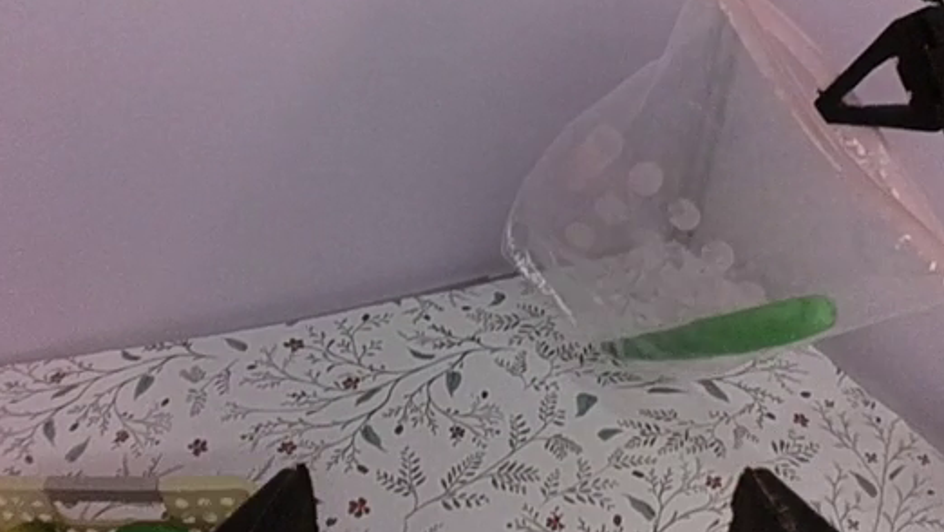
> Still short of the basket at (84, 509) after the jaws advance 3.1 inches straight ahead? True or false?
True
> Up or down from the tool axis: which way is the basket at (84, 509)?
down
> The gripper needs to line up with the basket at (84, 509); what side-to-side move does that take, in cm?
left: 27.5
